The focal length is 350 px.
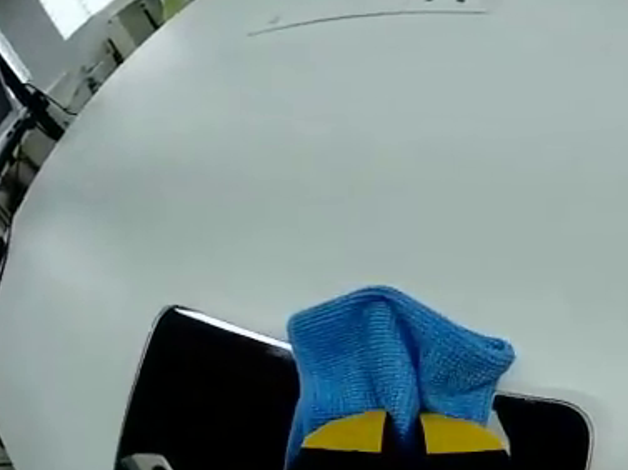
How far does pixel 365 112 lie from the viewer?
231 mm

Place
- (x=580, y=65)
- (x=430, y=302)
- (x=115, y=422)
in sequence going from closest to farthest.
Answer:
(x=430, y=302) < (x=115, y=422) < (x=580, y=65)

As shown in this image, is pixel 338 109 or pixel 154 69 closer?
pixel 338 109

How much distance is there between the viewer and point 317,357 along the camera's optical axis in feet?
0.39

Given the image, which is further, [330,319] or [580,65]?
[580,65]

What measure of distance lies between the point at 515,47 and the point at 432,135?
0.449 feet

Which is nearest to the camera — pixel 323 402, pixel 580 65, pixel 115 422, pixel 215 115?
pixel 323 402

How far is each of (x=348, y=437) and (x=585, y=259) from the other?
136 mm

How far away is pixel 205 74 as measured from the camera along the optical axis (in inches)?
14.20

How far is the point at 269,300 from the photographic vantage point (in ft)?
0.59

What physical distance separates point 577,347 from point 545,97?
17.2 centimetres

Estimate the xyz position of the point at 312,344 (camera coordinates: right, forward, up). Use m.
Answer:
(-0.001, 0.120, -0.038)

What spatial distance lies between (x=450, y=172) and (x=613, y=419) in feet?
0.50

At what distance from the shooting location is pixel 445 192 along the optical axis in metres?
0.18

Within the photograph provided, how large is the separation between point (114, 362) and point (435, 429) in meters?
0.21

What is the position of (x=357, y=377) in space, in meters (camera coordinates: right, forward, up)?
(0.013, 0.110, -0.048)

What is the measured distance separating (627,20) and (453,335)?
0.42 meters

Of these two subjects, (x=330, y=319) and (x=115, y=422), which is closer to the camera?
(x=330, y=319)

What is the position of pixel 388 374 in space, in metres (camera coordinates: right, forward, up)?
(0.023, 0.103, -0.044)

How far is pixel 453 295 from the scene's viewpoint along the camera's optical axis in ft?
0.48

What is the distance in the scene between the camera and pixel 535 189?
159 millimetres

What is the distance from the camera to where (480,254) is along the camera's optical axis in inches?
5.99

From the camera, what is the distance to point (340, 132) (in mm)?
228
